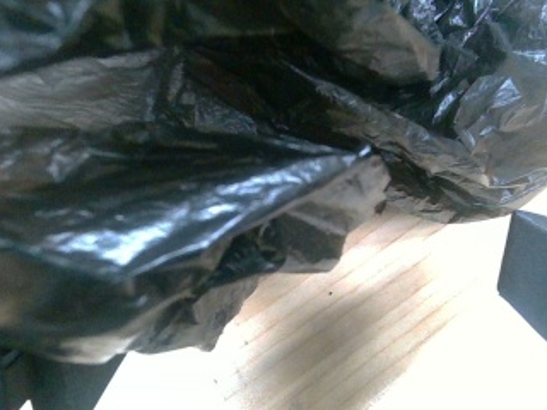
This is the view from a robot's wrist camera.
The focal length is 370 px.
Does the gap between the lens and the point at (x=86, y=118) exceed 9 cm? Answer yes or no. No.
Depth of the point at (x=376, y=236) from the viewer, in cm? About 17 cm.
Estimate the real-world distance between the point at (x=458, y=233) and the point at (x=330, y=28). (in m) About 0.14 m.
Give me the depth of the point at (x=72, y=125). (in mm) About 49 mm.
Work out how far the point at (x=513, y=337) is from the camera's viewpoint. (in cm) About 14 cm.
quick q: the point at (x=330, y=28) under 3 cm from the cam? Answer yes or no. No.
